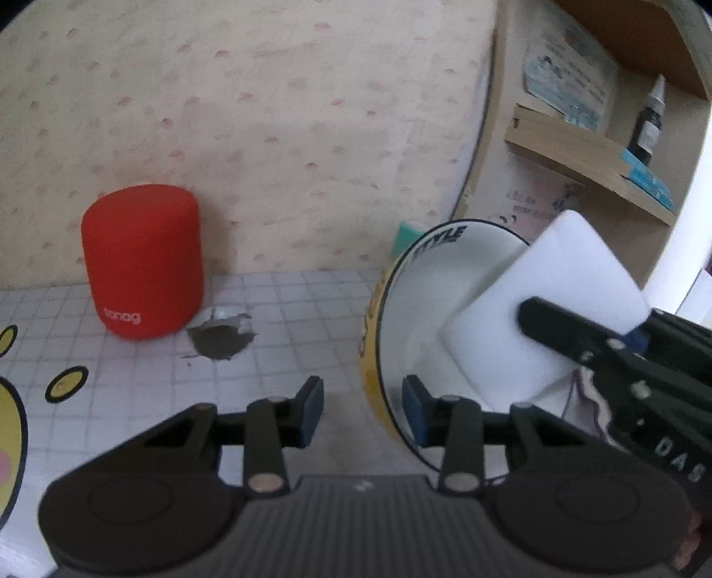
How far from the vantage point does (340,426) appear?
6.48 inches

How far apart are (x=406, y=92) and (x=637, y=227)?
0.264m

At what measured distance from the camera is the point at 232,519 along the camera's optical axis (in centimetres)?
4.5

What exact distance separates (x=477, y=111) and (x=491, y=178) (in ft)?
0.192

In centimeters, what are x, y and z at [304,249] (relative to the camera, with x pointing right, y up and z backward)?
(-5.0, 4.4, -25.6)

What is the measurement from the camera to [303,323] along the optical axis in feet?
0.720

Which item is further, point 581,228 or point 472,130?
point 472,130

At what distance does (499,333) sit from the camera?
5.93 inches

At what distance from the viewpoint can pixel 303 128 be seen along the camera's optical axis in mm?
194

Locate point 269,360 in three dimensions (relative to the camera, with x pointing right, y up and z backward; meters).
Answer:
(-0.058, -0.031, -0.188)

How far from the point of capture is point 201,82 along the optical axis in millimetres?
148

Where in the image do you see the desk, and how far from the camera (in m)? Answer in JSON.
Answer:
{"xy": [276, 311], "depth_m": 0.222}

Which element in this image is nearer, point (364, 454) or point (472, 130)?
point (364, 454)

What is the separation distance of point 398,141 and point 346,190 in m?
0.053

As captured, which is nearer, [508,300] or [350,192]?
[508,300]

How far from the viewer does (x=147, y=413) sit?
136 millimetres

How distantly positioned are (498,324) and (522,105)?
19.3cm

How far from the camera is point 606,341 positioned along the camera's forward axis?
0.347ft

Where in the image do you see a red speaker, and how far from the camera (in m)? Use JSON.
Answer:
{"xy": [143, 262], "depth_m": 0.140}
